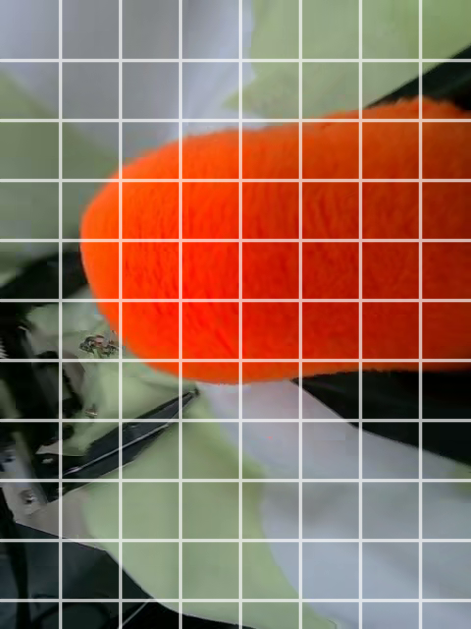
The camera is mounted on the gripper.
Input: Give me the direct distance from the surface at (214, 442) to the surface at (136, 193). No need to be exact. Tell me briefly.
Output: 10 centimetres or so.
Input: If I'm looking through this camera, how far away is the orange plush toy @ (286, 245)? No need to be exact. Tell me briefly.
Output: That's 5 centimetres.
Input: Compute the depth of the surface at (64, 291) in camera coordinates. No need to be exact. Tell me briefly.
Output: 17 centimetres from the camera.
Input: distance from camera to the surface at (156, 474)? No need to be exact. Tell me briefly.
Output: About 15 centimetres.
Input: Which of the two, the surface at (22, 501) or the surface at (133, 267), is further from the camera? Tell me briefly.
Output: It would be the surface at (22, 501).
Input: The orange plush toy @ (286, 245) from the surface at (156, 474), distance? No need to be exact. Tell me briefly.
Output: About 12 centimetres, straight-line.
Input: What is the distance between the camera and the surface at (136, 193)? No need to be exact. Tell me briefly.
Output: Estimated at 6 centimetres.
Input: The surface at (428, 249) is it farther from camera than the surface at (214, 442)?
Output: no
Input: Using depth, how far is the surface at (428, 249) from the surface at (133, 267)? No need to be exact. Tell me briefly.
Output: The distance is about 4 centimetres.
